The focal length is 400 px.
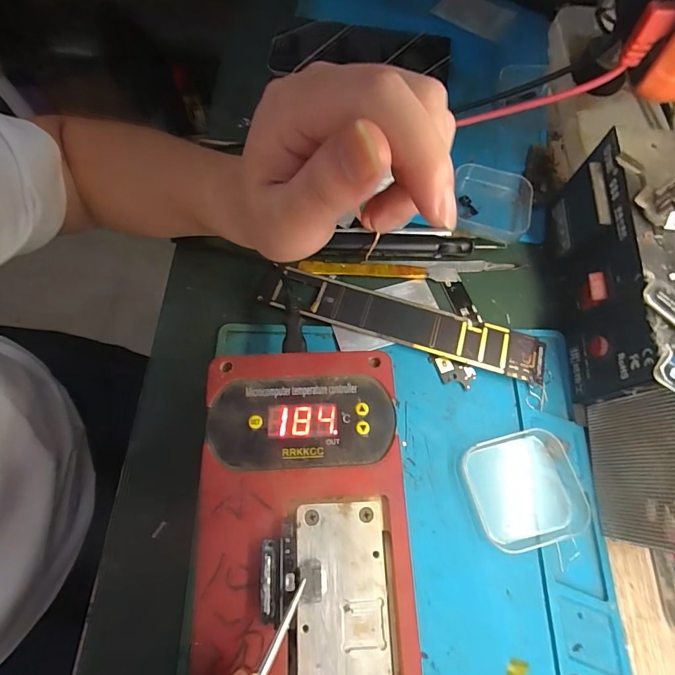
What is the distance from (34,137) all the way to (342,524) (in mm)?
317

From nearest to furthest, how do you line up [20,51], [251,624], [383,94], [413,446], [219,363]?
1. [383,94]
2. [251,624]
3. [219,363]
4. [413,446]
5. [20,51]

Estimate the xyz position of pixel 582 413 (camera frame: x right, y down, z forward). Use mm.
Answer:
(164, 51, 269)

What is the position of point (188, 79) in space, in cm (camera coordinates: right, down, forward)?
(-49.7, -86.1, 133.9)

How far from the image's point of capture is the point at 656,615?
0.785ft

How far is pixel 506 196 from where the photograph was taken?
33.3 centimetres

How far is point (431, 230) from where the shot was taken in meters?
0.311

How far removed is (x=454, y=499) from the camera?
10.02 inches

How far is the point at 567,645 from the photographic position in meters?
0.226

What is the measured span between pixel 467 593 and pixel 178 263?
28.9cm

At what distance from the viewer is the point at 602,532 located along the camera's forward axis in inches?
9.57

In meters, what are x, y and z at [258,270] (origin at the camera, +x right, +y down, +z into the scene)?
(-0.057, -0.048, 0.291)

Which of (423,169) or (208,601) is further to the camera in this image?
(208,601)

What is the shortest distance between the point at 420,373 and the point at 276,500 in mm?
133

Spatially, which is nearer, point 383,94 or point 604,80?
point 383,94

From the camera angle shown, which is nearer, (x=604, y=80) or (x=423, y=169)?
(x=423, y=169)

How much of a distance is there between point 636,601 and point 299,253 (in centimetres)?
28.6

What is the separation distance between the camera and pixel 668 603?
0.239 m

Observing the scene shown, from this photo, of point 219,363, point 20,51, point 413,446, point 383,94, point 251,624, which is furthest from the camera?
point 20,51

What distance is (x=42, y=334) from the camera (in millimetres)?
616

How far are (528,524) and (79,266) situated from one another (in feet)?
4.018

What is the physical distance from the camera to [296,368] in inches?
8.71

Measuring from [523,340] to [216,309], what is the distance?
221 millimetres
